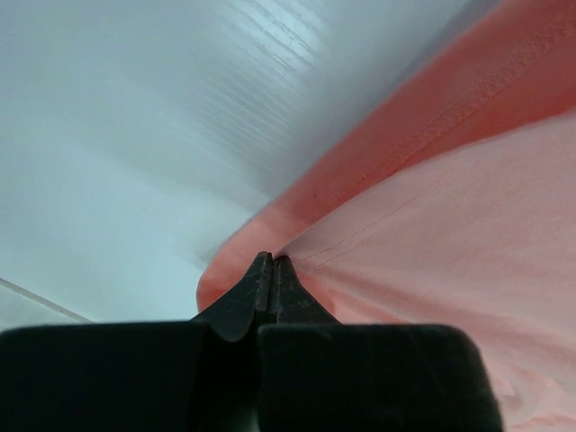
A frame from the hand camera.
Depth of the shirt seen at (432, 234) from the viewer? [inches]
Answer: 5.4 inches
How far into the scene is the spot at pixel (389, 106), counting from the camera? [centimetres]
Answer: 11.4 centimetres
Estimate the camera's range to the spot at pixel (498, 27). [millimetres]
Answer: 95 millimetres
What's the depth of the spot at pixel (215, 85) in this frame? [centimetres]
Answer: 12.8 centimetres
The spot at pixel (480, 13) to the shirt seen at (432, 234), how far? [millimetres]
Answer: 74 millimetres
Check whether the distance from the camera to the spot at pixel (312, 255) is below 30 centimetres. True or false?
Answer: true
